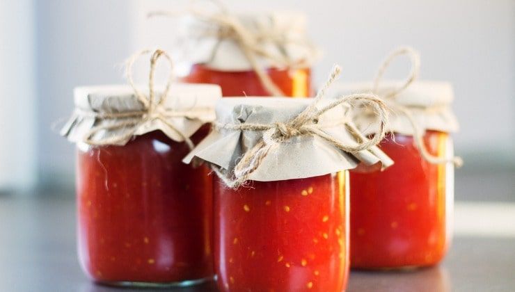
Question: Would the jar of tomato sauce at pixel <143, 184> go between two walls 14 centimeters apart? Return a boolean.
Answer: true

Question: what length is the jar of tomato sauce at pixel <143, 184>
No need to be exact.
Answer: 12 centimeters

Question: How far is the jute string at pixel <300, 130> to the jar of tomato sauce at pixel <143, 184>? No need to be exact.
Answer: 12 centimeters

